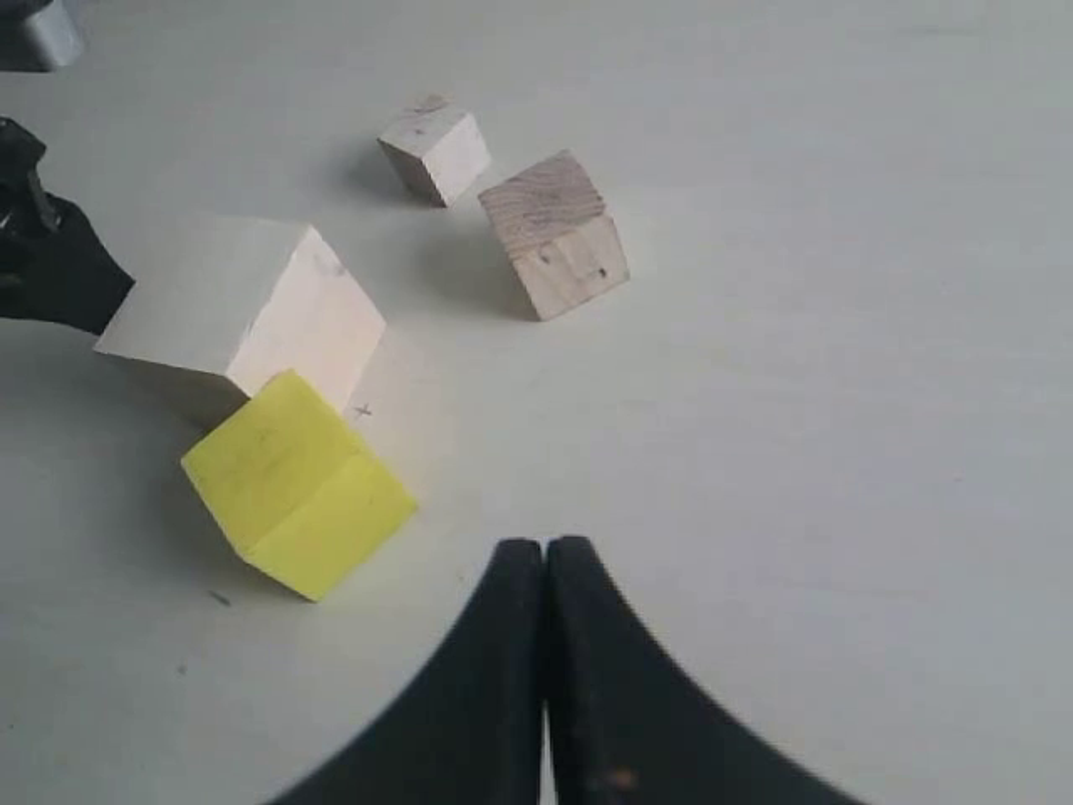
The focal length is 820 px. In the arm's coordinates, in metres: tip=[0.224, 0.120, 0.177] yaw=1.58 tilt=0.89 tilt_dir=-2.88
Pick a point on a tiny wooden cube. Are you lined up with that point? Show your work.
Tiny wooden cube: pixel (554, 225)
Spot straight below the gripper: (695, 734)
Gap right in the image ≈ -0.040 m
Gap up in the image ≈ 0.204 m
Image right, in the arm's axes = (cos(yaw), sin(yaw)) = (cos(1.58), sin(1.58)) = (-0.009, 1.000)
Image up, in the arm's axes = (-sin(yaw), cos(yaw)) = (-1.000, -0.009)
Move = gap right * image right + gap up * image up = -0.040 * (-0.009, 1.000) + 0.204 * (-1.000, -0.009) = (-0.204, -0.042) m
Goal = tip + move = (0.224, 0.120) + (-0.204, -0.042) = (0.020, 0.078) m
Distance to move = sqrt((-0.204)^2 + (-0.042)^2) = 0.208 m
Lined up (within 0.02 m)? 0.208 >= 0.02, so no
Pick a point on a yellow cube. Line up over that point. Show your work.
Yellow cube: pixel (295, 490)
Spot straight below the gripper: (695, 734)
Gap right in the image ≈ -0.138 m
Gap up in the image ≈ 0.083 m
Image right, in the arm's axes = (cos(yaw), sin(yaw)) = (cos(1.58), sin(1.58)) = (-0.009, 1.000)
Image up, in the arm's axes = (-sin(yaw), cos(yaw)) = (-1.000, -0.009)
Move = gap right * image right + gap up * image up = -0.138 * (-0.009, 1.000) + 0.083 * (-1.000, -0.009) = (-0.082, -0.139) m
Goal = tip + move = (0.224, 0.120) + (-0.082, -0.139) = (0.142, -0.019) m
Distance to move = sqrt((-0.082)^2 + (-0.139)^2) = 0.161 m
Lined up to begin with (within 0.02 m)? 0.161 >= 0.02, so no
